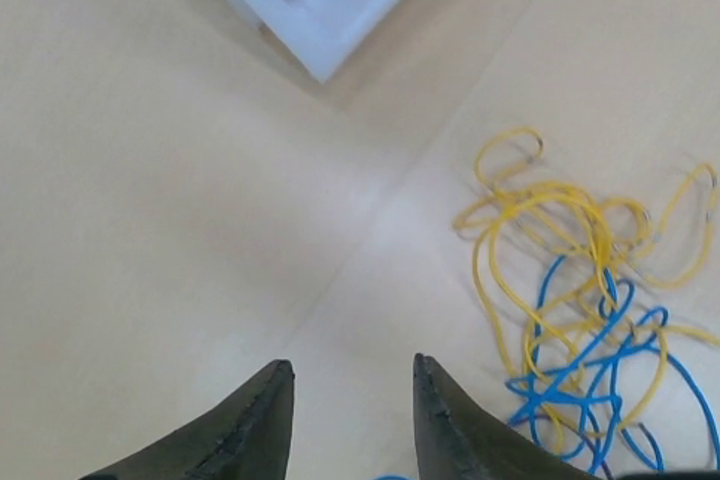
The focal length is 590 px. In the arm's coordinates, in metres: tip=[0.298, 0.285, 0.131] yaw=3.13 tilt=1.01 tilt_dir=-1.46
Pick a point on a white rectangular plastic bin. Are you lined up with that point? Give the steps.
White rectangular plastic bin: pixel (321, 18)
Spot straight below the gripper: (408, 369)
Gap right in the image ~ -0.025 m
Gap up in the image ~ 0.134 m
Image right, in the arm's axes = (cos(yaw), sin(yaw)) = (cos(3.13), sin(3.13)) = (-1.000, 0.012)
Image up, in the arm's axes = (-sin(yaw), cos(yaw)) = (-0.012, -1.000)
Move = gap right * image right + gap up * image up = -0.025 * (-1.000, 0.012) + 0.134 * (-0.012, -1.000) = (0.023, -0.134) m
Target = tip + move = (0.298, 0.285) + (0.023, -0.134) = (0.321, 0.151) m
Length of the move = sqrt(0.023**2 + (-0.134)**2) = 0.136 m
Lined up (within 0.02 m)? 0.136 >= 0.02, so no
